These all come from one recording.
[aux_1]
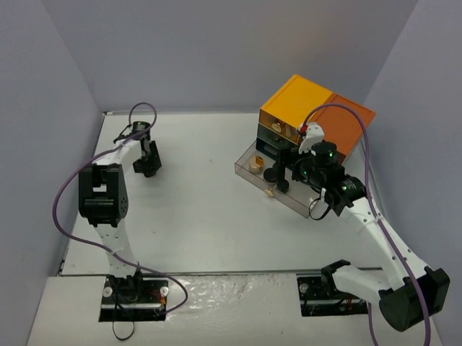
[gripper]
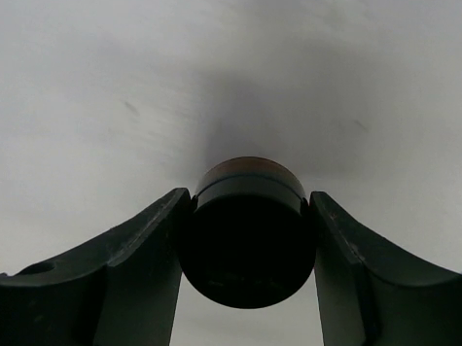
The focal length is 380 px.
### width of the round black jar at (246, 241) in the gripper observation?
About 4.0 cm across.

